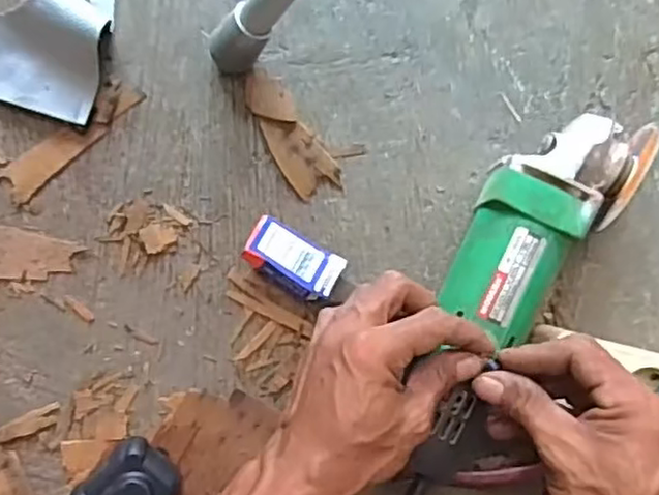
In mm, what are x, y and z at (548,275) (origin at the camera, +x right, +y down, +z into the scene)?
(136, 18, 449)

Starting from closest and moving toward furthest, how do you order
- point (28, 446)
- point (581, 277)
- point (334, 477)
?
point (334, 477), point (28, 446), point (581, 277)

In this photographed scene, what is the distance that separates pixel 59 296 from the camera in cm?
46.8

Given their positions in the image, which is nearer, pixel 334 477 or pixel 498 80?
pixel 334 477

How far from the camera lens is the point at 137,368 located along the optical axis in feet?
1.562

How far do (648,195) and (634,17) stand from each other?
126 mm

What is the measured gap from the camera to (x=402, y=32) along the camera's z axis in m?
0.493

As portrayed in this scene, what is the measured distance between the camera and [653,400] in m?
0.365

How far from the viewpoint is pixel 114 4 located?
0.467 meters

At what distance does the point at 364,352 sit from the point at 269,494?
0.089m

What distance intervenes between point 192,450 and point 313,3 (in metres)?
0.316

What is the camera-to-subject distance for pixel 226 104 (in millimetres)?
479

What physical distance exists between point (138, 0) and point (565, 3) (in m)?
0.295

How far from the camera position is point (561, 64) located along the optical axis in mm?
508

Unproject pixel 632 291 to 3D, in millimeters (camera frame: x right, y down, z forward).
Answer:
(217, 32, 519)

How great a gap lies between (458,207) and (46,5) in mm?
299

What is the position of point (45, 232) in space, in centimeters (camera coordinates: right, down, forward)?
(-19.1, -1.0, 46.4)

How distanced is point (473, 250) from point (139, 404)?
24.6cm

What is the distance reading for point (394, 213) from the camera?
0.496 meters

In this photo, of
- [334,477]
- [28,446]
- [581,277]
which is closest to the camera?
[334,477]

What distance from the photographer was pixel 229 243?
0.480m
